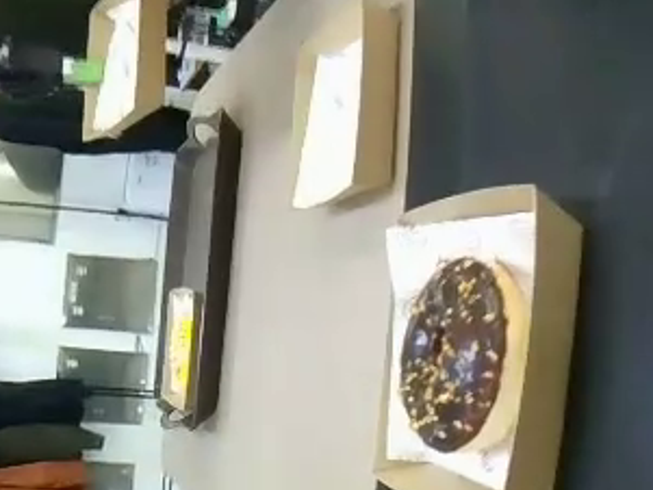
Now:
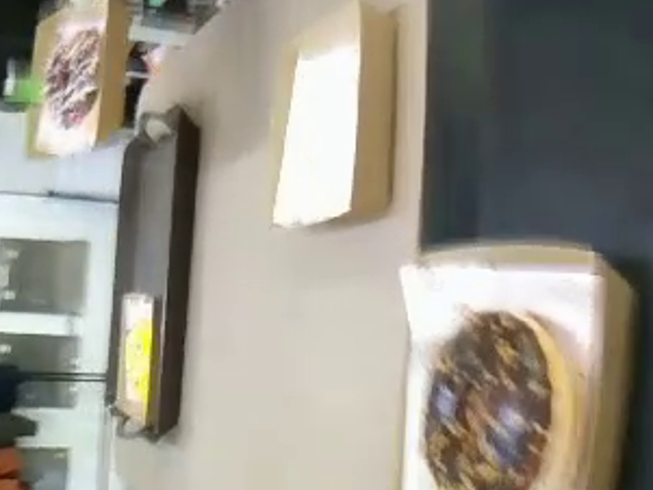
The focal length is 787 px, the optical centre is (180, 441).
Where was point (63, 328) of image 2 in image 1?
[132, 345]
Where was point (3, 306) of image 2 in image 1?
[71, 321]
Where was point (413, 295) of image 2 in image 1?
[396, 252]
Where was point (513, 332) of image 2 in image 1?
[473, 272]
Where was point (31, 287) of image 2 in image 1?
[99, 303]
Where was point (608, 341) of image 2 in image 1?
[550, 270]
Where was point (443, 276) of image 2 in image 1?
[419, 231]
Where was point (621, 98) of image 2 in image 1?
[570, 59]
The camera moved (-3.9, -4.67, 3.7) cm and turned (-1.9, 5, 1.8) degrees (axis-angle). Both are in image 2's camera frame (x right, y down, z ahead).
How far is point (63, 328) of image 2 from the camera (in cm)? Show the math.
In image 1: (132, 345)
Lens distortion: small
Without the rotation = (132, 345) rotated by (1.9, -5, -1.8) degrees = (59, 320)
Shift in y = 320 - 328 = -8 px, too small to triangulate
Estimated depth ≈ 441.5 cm
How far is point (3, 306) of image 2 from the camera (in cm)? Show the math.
In image 1: (71, 321)
Lens distortion: small
Without the rotation = (71, 321) rotated by (1.9, -5, -1.8) degrees = (-5, 297)
Shift in y = 297 - 306 = -9 px, too small to triangulate
Estimated depth ≈ 431.2 cm
